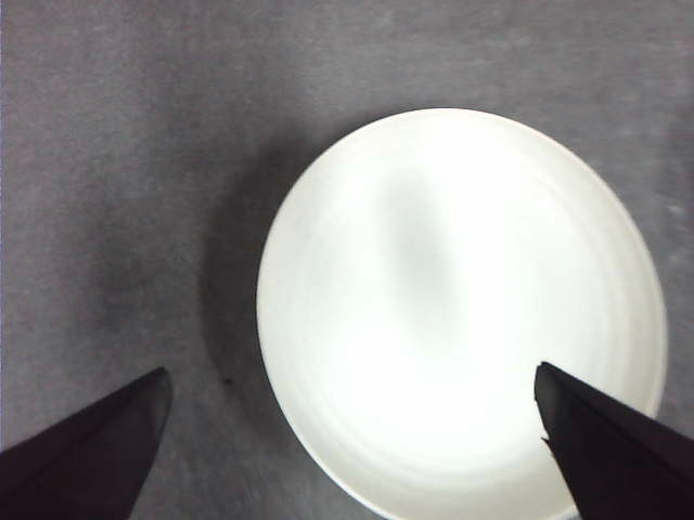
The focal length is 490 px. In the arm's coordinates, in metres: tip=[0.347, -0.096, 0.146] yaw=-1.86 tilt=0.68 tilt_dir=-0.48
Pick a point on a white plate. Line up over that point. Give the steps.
White plate: pixel (461, 314)
Where the gripper would land: (322, 396)
Offset right in the image ≈ 0.074 m
Offset up in the image ≈ 0.042 m
Image right, in the arm's axes = (cos(yaw), sin(yaw)) = (cos(-1.86), sin(-1.86)) = (-0.285, -0.958)
Image up, in the arm's axes = (-sin(yaw), cos(yaw)) = (0.958, -0.285)
Move = offset right · image right + offset up · image up = 0.074 · (-0.285, -0.958) + 0.042 · (0.958, -0.285) = (0.019, -0.083) m
Target = tip + move = (0.347, -0.096) + (0.019, -0.083) = (0.366, -0.179) m
Distance to move = √(0.019² + (-0.083)²) = 0.085 m
Lined up to begin with (within 0.02 m)? 0.085 ≥ 0.02, so no
